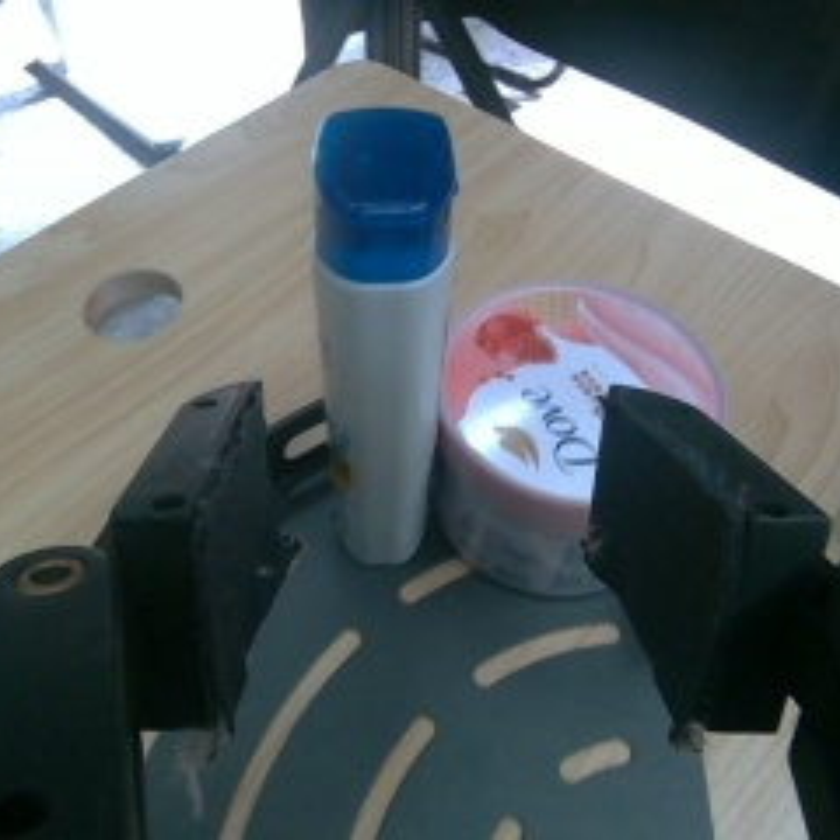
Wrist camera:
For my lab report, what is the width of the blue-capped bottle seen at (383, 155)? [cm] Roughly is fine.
Around 3 centimetres.
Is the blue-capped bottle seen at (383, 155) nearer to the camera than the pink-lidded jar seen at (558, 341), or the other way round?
The blue-capped bottle.
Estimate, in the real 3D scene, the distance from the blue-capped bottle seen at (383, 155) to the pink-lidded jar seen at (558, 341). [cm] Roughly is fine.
Around 12 centimetres.
